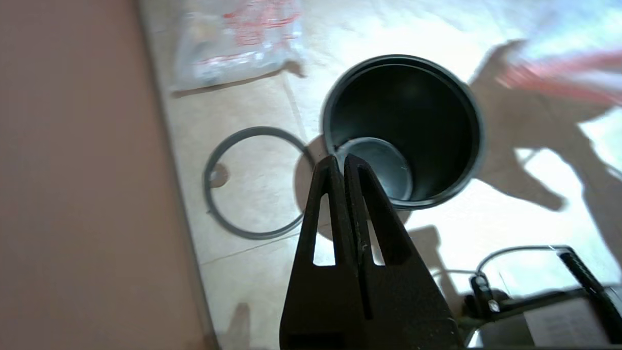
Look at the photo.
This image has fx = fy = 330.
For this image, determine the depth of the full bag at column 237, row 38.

Depth: 0.834 m.

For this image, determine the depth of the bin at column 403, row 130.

Depth: 0.728 m.

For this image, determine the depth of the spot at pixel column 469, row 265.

Depth: 0.725 m.

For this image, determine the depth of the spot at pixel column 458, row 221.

Depth: 0.754 m.

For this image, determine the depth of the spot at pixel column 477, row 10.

Depth: 0.928 m.

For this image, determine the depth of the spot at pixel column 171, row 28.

Depth: 0.878 m.

